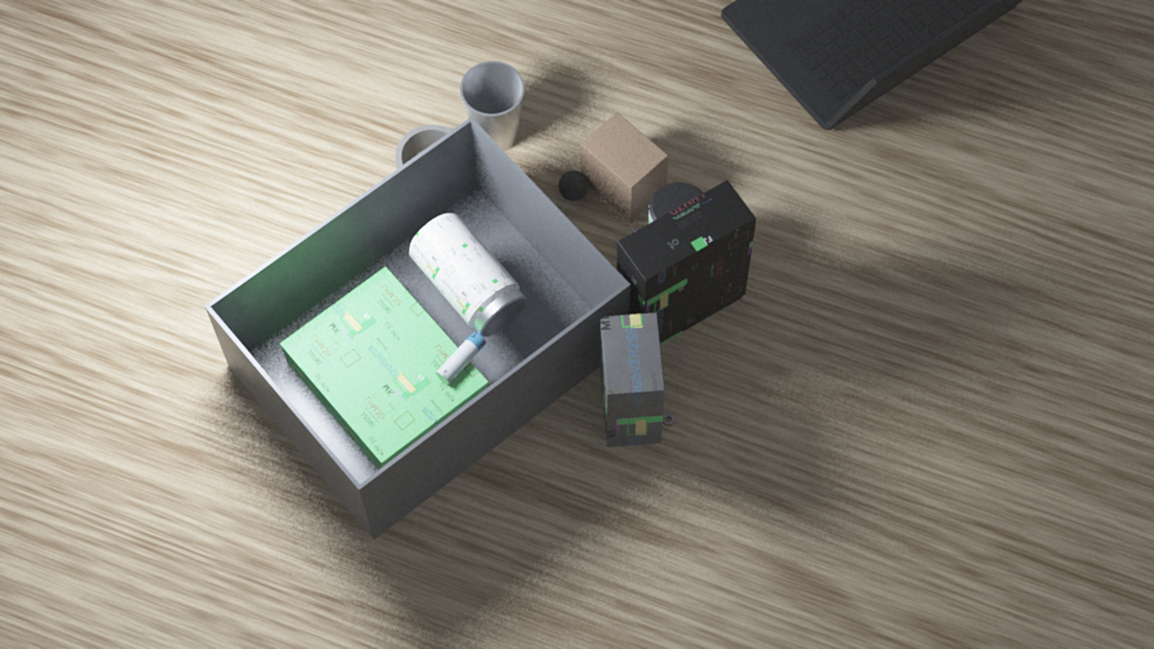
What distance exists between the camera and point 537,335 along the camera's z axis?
2571 millimetres

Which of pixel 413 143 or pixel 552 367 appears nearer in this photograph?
pixel 552 367

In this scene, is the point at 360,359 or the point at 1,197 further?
the point at 1,197

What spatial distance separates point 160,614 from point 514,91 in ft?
2.61

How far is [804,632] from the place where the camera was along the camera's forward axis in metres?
2.41

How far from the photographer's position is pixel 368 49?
108.58 inches

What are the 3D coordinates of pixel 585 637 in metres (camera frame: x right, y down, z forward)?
(0.010, 0.367, 2.406)

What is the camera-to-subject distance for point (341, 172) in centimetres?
267.7

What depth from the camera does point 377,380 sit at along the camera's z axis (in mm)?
2483

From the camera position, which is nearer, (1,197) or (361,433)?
(361,433)

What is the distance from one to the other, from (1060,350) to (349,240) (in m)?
0.89

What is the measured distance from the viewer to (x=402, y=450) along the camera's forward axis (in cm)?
245.2

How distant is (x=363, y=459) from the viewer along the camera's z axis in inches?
98.48

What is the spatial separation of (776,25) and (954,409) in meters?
0.59

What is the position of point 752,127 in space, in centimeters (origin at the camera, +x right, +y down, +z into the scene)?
(23.0, -26.0, 270.0)

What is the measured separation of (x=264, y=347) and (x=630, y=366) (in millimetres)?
493

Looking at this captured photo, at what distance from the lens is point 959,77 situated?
2.73 metres

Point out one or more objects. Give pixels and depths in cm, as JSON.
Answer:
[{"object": "box", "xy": [380, 367], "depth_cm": 249.0}, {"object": "laptop", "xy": [853, 44], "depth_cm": 273.9}]
